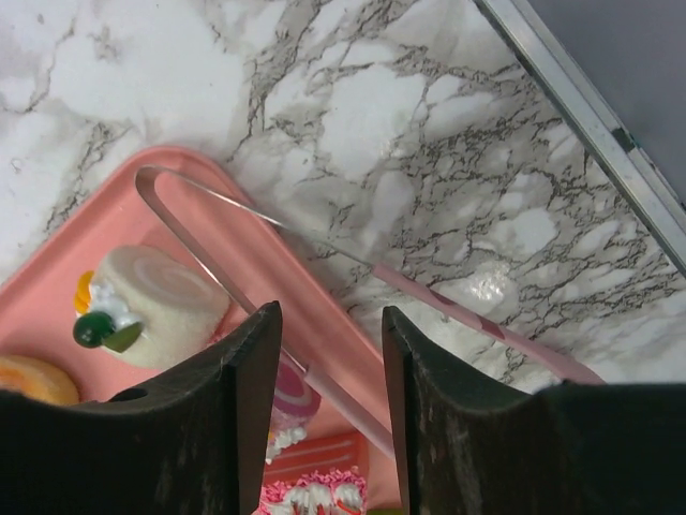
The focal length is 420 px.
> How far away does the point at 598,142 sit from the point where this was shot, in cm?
20cm
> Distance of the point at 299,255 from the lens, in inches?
9in
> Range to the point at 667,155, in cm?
21cm
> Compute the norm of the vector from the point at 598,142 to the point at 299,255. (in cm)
16cm
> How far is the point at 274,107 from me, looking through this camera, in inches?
8in
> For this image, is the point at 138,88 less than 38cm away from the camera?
yes
